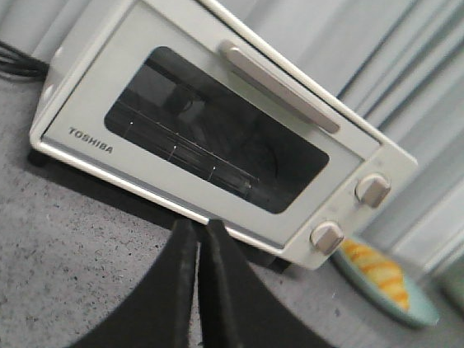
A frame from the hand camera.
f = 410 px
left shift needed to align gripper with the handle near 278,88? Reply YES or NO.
NO.
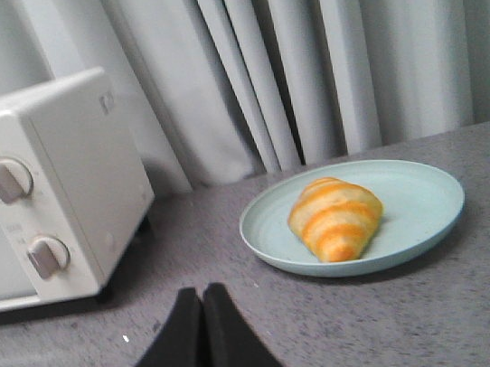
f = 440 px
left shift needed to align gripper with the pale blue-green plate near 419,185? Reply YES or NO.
NO.
